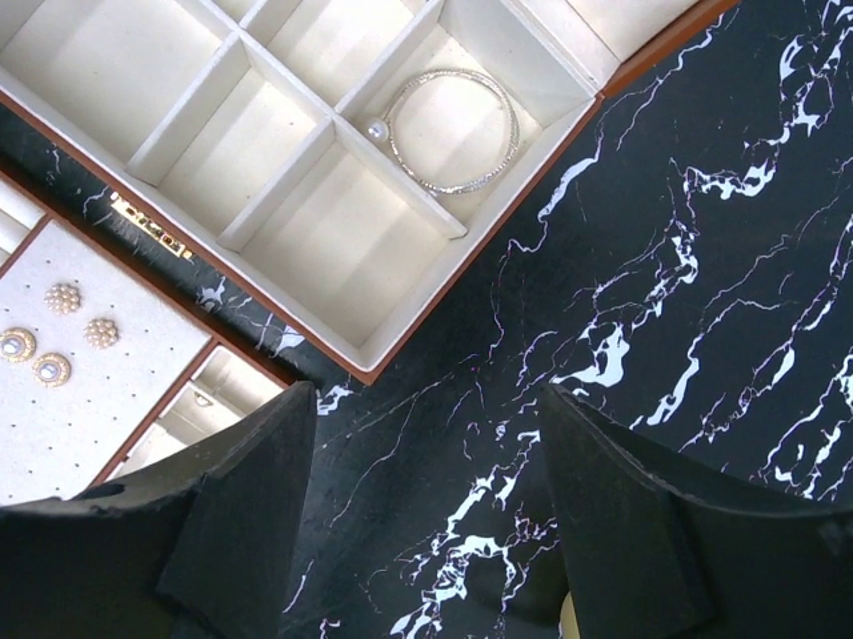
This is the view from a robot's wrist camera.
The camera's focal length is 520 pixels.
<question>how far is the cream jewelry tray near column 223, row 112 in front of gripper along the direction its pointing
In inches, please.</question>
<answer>6.6</answer>
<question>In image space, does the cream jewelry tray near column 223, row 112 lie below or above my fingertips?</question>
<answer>Above.</answer>
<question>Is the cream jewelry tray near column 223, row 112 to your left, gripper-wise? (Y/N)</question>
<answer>Y.</answer>
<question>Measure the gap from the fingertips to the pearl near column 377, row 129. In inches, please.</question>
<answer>6.6</answer>
